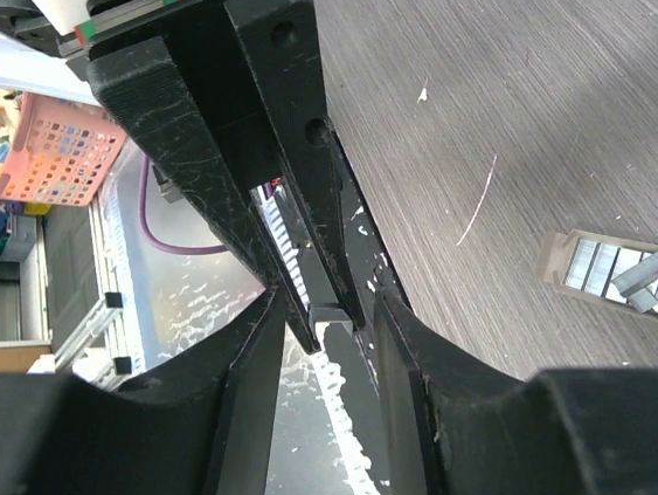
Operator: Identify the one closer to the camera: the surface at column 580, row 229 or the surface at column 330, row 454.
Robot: the surface at column 580, row 229
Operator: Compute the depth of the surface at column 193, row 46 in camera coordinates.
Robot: 5.0 inches
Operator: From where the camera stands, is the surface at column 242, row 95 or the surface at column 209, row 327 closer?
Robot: the surface at column 242, row 95
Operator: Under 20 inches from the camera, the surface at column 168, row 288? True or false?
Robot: false
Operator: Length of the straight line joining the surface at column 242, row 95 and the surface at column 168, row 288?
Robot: 22.8 inches
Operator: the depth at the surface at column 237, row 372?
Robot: 3.3 inches
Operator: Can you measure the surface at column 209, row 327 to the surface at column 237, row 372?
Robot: 21.3 inches
